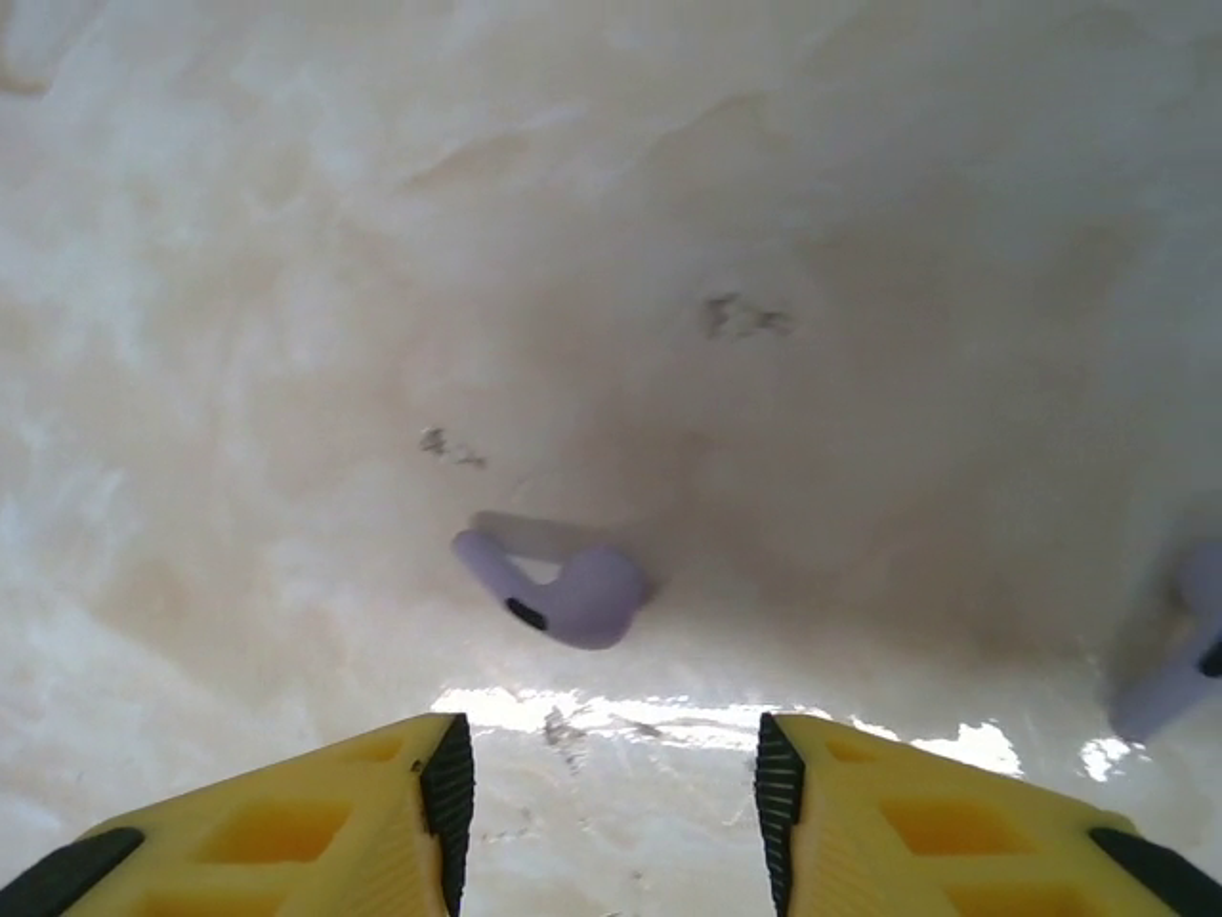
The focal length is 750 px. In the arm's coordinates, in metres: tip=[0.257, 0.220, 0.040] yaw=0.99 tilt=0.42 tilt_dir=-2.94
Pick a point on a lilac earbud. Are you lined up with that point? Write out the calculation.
Lilac earbud: pixel (583, 610)
Going straight down, the gripper lands at: (673, 652)
Error right in the image ≈ -0.015 m
Error up in the image ≈ 0.007 m
Image right, in the arm's axes = (cos(yaw), sin(yaw)) = (cos(0.99), sin(0.99)) = (0.549, 0.836)
Image up, in the arm's axes = (-sin(yaw), cos(yaw)) = (-0.836, 0.549)
Move = error right × image right + error up × image up = -0.015 × (0.549, 0.836) + 0.007 × (-0.836, 0.549) = (-0.014, -0.009) m
Goal = tip + move = (0.257, 0.220) + (-0.014, -0.009) = (0.243, 0.211) m
Distance to move = √((-0.014)² + (-0.009)²) = 0.017 m
Lined up (within 0.02 m)? 0.017 < 0.02, so yes
